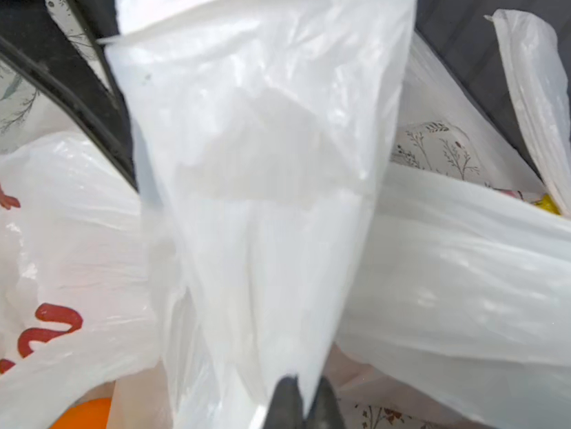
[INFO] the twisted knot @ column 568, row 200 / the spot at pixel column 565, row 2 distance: 29.9 cm.
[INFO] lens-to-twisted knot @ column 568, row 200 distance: 30.0 cm.
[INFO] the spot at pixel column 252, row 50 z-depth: 7.4 cm.
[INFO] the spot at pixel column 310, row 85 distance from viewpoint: 7.5 cm.
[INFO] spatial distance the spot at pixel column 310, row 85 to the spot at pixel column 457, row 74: 62.3 cm.
